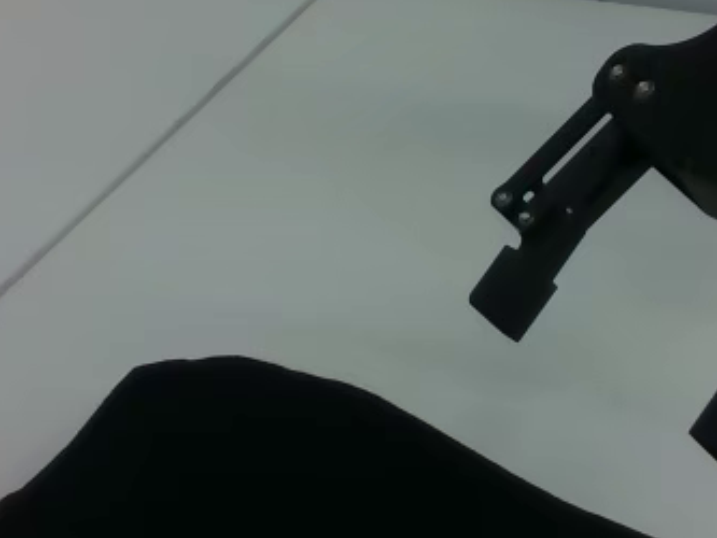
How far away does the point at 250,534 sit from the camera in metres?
0.390

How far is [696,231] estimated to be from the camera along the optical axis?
56.5 cm

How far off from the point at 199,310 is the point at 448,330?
96 mm

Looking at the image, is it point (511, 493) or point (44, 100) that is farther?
point (44, 100)

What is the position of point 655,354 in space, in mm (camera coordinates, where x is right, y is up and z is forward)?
(109, -31, 491)

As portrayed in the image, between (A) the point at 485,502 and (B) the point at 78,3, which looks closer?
(A) the point at 485,502

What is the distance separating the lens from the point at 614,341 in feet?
1.630

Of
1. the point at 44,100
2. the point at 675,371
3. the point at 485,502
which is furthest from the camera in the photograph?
the point at 44,100

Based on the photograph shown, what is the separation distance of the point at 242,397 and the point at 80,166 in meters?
0.199

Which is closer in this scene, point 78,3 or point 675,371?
point 675,371

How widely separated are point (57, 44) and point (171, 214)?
195mm

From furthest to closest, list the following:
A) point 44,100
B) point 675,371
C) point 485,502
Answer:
1. point 44,100
2. point 675,371
3. point 485,502

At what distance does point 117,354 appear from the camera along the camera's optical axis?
479 mm

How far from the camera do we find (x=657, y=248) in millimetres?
553

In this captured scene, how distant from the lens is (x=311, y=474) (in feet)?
1.350

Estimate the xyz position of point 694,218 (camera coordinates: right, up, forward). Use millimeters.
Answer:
(144, 22, 574)

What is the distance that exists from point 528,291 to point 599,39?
425 millimetres

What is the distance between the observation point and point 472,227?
0.564m

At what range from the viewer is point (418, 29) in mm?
747

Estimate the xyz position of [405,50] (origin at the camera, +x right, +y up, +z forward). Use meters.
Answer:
(0.026, 0.120, 0.720)

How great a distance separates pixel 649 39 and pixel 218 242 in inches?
12.35

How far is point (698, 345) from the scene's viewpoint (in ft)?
1.627

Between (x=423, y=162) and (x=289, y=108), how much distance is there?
0.084 metres
